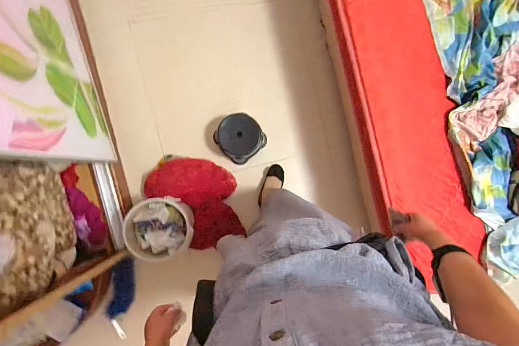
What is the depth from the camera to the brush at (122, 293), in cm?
123.8
